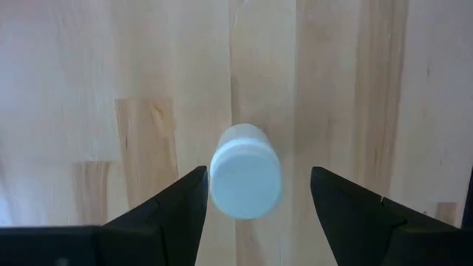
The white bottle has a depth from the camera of twelve centimetres.
